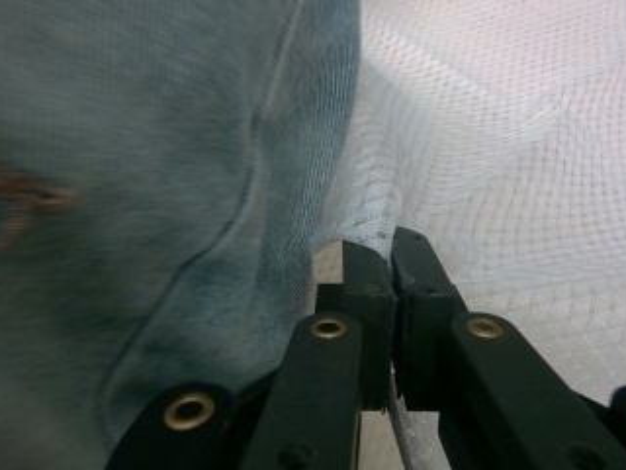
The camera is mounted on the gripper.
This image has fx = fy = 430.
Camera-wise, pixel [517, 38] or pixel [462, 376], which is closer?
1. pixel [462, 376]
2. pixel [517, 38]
1

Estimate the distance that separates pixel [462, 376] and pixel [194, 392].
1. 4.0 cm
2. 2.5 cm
1

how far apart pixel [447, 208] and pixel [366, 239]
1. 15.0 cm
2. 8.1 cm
1

